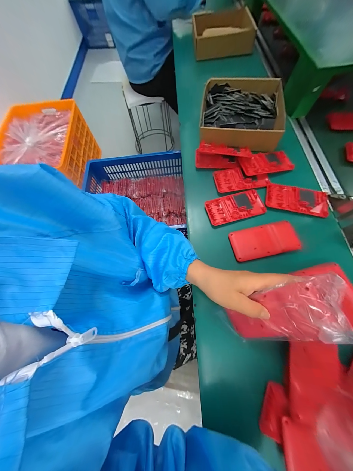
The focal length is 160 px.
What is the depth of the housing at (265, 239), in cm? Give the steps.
Endpoints: (231, 247), (296, 233)
True span ≈ 12.9 cm
Apparent span = √((296 - 231)² + (247 - 233)²) = 66 px
Distance = focal length · true span / apparent span = 160 · 12.9 / 66 = 31.3 cm
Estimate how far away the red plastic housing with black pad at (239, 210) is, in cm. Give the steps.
Endpoints: (207, 214), (261, 200)
True span ≈ 12.2 cm
Apparent span = √((261 - 207)² + (214 - 200)²) = 56 px
Distance = focal length · true span / apparent span = 160 · 12.2 / 56 = 34.9 cm
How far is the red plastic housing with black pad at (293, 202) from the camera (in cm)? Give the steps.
Endpoints: (265, 195), (328, 207)
True span ≈ 13.5 cm
Apparent span = √((328 - 265)² + (207 - 195)²) = 64 px
Distance = focal length · true span / apparent span = 160 · 13.5 / 64 = 33.8 cm
